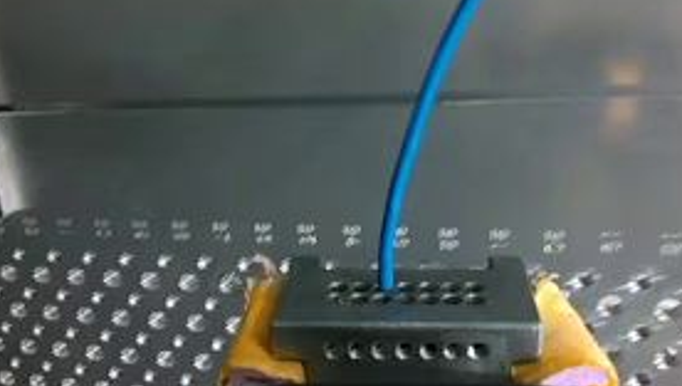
- 3D distance between point column 399, row 236 and point column 151, row 1: 0.133 m
- depth of point column 191, row 45: 0.299 m
- greater camera distance (point column 399, row 236, point column 179, row 317): Point column 179, row 317
- point column 277, row 77 camera range: 0.289 m
- camera-to-point column 151, row 1 distance: 0.299 m
- point column 221, row 238 z-depth: 0.322 m
